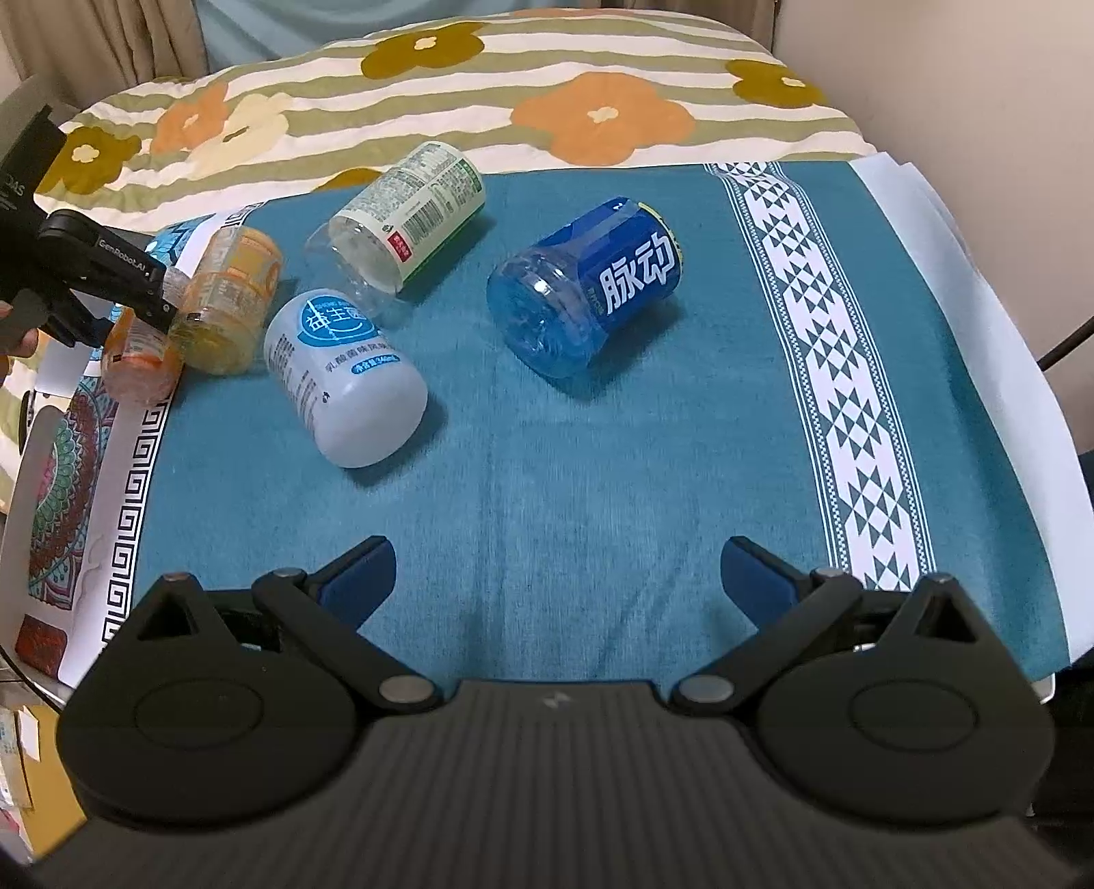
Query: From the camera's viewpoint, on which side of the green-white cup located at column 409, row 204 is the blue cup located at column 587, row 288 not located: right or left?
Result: left
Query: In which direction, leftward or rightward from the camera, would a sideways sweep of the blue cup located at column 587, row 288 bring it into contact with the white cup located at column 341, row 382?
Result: leftward
